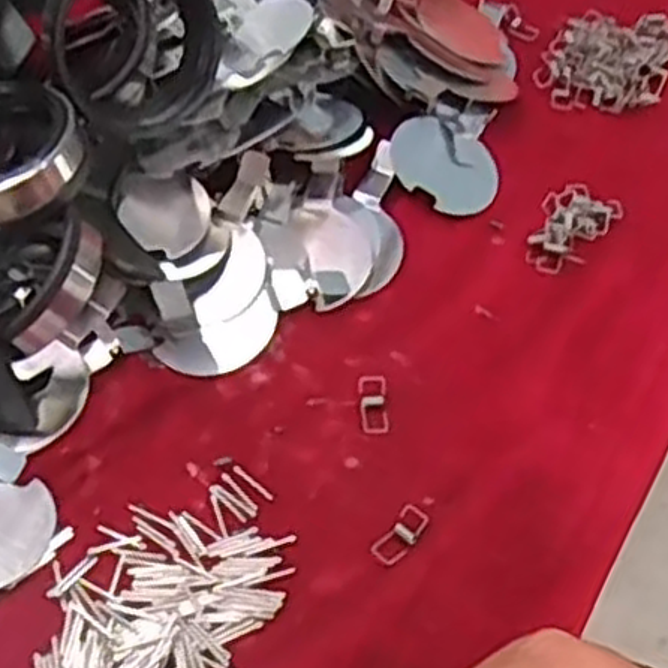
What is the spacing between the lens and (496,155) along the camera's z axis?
49.0cm

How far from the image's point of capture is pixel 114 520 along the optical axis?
1.207ft

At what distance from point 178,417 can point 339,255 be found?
105 millimetres

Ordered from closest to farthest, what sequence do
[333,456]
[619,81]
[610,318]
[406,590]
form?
[406,590]
[333,456]
[610,318]
[619,81]

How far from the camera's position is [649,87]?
51.9 centimetres

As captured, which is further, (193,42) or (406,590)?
(193,42)

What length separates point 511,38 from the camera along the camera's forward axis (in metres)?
0.552

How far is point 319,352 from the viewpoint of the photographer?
16.46 inches

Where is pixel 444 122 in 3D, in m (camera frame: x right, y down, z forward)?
(0.054, -0.104, 0.488)

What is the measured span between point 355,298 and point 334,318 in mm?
15

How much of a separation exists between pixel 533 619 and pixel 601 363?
4.88 inches

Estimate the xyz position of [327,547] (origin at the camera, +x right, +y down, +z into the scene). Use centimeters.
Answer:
(-0.3, 8.0, 36.3)

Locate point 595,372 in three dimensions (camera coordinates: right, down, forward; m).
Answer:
(0.111, 0.016, 0.412)

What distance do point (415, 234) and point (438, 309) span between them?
4.2 centimetres

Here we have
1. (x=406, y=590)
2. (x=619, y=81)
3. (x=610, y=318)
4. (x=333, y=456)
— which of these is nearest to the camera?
(x=406, y=590)

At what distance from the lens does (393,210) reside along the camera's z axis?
18.20 inches

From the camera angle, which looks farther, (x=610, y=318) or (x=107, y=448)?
(x=610, y=318)

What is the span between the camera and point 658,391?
408 millimetres

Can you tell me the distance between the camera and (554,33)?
1.798ft

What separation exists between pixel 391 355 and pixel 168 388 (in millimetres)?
94

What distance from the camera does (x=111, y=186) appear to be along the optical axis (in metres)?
0.428

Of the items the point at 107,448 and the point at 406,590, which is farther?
the point at 107,448

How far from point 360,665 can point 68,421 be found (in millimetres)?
156
